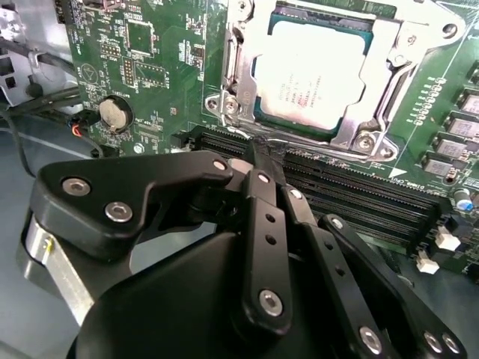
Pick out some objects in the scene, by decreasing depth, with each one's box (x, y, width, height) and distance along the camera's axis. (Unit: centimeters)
black cable: [34, 109, 37, 16]; 23.9 cm
black cable: [28, 96, 54, 18]; 21.4 cm
black cable: [0, 110, 36, 68]; 21.2 cm
black cable: [9, 87, 73, 27]; 21.0 cm
black cable: [0, 38, 76, 38]; 20.8 cm
green motherboard: [66, 0, 413, 271]; 16.0 cm
white plastic connector: [416, 251, 23, 23]; 15.3 cm
white plastic connector: [435, 226, 26, 25]; 14.1 cm
blue capacitor: [454, 188, 20, 24]; 13.9 cm
metal CPU socket bracket: [204, 0, 262, 162]; 11.6 cm

